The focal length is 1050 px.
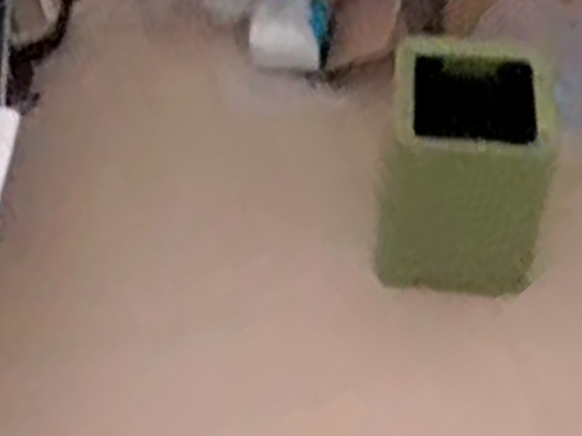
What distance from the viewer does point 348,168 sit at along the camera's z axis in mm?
1932

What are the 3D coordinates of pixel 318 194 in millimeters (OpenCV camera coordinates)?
(52, -44, 1966)

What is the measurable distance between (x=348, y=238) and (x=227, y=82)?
14.31 inches

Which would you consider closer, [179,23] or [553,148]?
[553,148]

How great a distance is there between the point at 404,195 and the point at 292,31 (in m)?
0.431

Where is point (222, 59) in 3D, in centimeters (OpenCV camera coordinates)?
(-12.7, -29.1, 193.2)

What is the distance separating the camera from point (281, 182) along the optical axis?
1.977 m

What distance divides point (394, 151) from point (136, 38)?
2.902ft

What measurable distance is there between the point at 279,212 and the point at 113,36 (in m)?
0.648

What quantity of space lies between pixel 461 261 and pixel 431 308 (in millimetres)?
311

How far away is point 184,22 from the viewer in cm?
193.1

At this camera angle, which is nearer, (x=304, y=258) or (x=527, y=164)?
(x=527, y=164)

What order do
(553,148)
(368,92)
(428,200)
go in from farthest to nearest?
1. (368,92)
2. (428,200)
3. (553,148)

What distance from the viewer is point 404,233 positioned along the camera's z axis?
1658 mm

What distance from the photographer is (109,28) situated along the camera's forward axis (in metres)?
2.296

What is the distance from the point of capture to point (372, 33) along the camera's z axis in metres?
1.874

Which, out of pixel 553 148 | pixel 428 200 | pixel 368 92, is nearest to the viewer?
pixel 553 148

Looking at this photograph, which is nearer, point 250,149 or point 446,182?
point 446,182

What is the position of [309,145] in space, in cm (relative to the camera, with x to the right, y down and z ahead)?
(3.3, -13.5, 195.1)

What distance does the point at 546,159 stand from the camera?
56.31 inches

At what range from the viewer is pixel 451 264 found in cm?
166.5

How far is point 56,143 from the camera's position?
167.9cm

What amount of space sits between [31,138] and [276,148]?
47.2 centimetres
